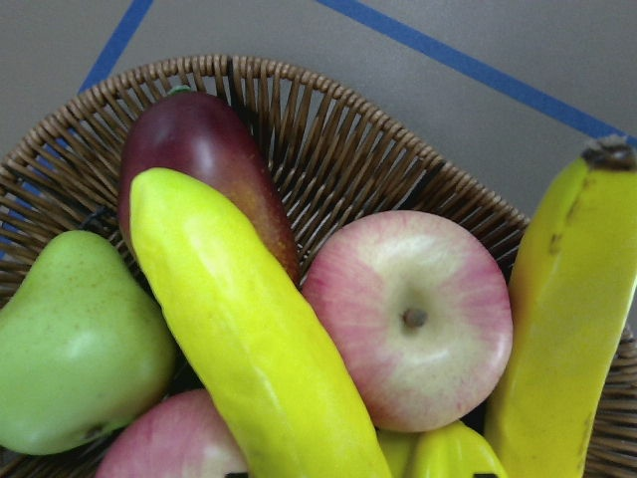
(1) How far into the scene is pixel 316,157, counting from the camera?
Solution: 0.220 metres
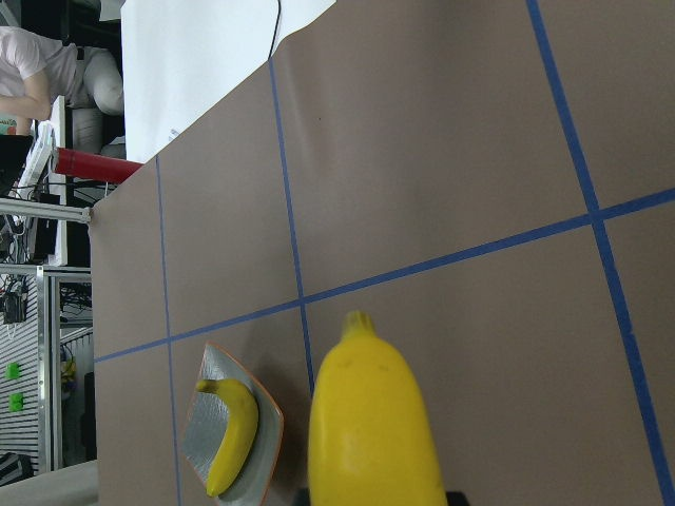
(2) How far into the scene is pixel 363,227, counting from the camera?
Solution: 0.629 metres
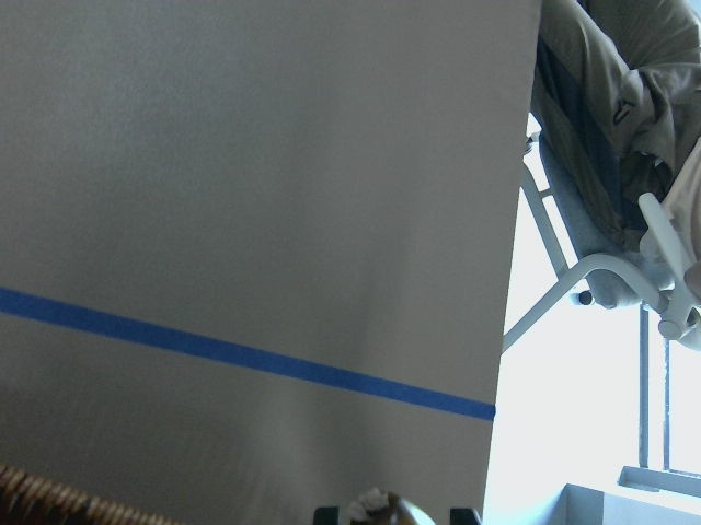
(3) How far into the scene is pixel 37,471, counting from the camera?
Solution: 0.234 metres
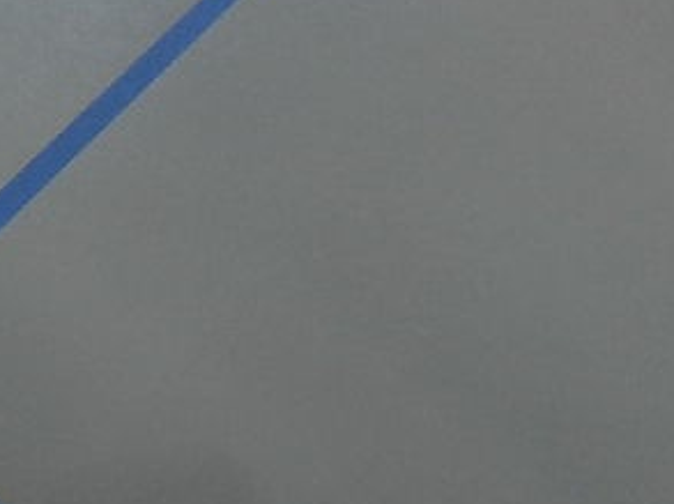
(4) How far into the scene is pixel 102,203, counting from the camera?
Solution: 0.365 metres
